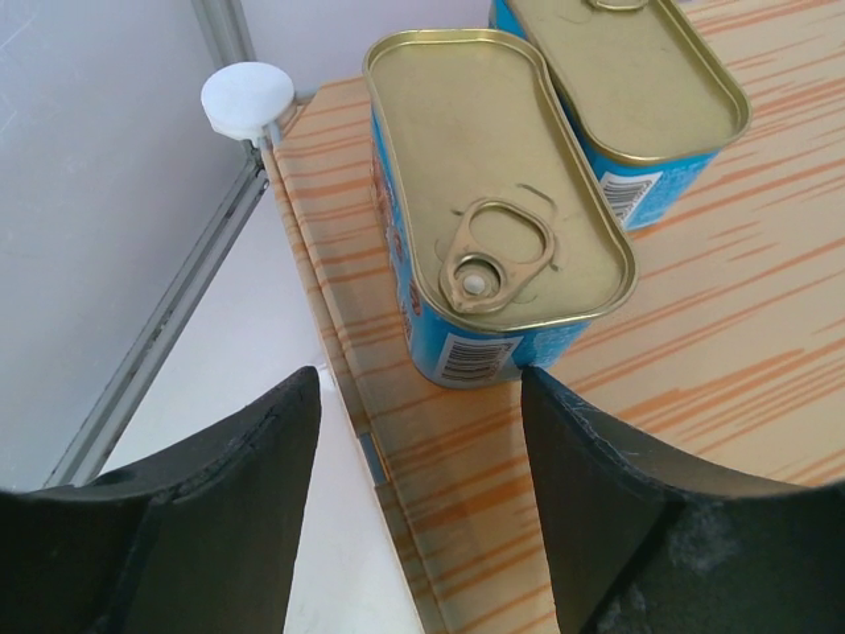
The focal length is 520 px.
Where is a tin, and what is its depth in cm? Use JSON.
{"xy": [508, 245], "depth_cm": 12.6}
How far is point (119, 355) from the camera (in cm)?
51.0
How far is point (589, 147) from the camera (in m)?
0.15
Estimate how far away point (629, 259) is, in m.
0.12
